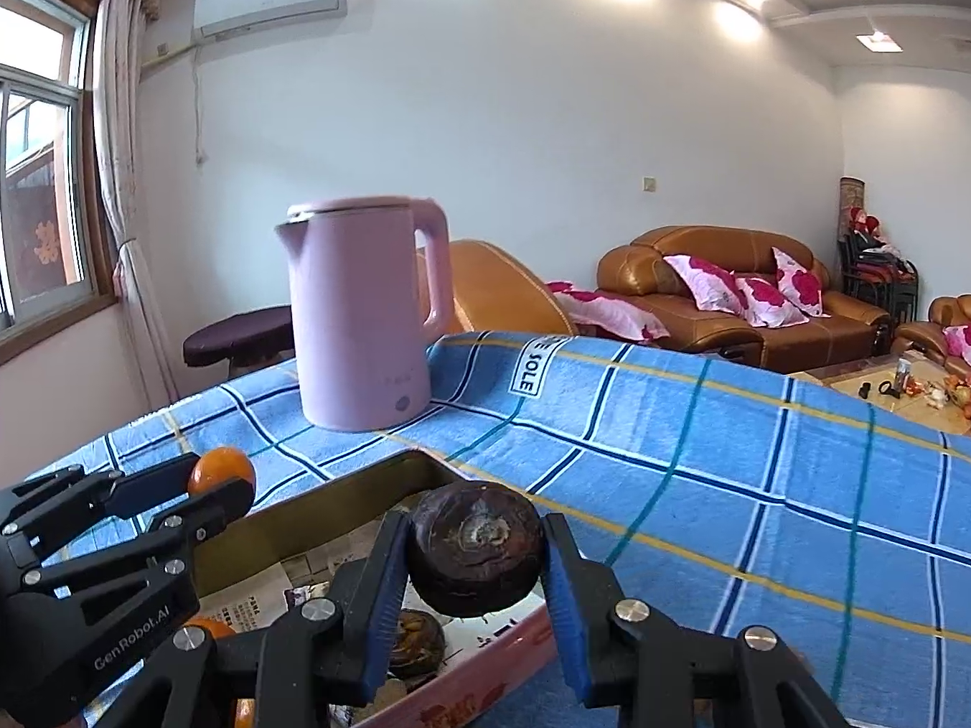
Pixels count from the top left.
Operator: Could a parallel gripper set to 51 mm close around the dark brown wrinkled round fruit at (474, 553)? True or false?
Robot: true
